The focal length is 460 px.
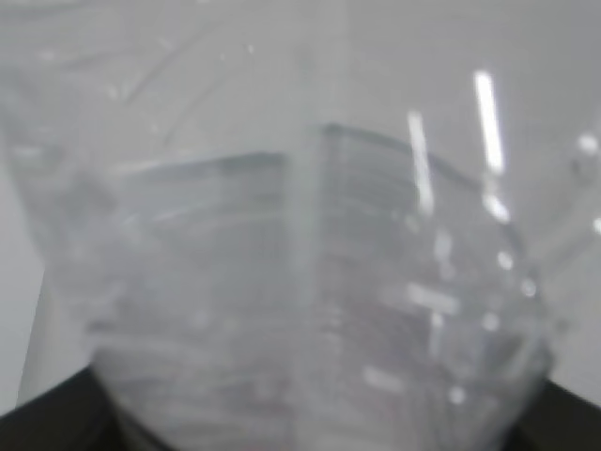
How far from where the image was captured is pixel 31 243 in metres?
0.423

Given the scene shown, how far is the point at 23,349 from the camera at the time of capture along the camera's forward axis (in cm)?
41.4

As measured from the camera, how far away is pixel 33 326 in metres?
0.436

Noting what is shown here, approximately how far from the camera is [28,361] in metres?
0.429

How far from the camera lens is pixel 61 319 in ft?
1.450

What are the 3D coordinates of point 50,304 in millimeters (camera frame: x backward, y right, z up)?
(-447, -243, -93)

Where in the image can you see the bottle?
[300, 264]

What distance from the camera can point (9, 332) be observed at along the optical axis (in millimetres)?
397

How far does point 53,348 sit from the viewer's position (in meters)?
0.434

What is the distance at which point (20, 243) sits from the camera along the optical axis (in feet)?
1.344
